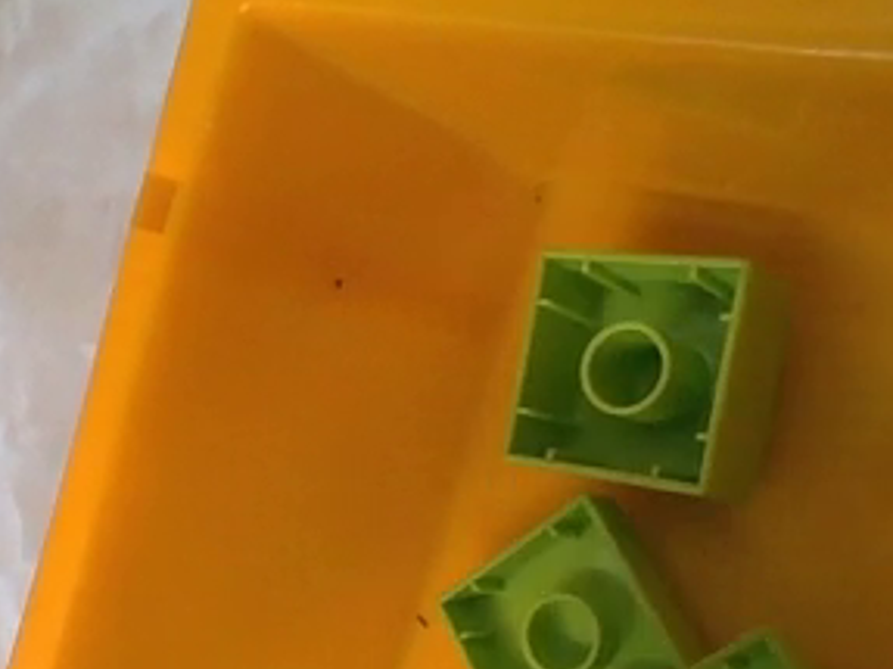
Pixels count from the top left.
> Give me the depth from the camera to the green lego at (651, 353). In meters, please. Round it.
0.17
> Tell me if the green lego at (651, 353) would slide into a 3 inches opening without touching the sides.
Yep.
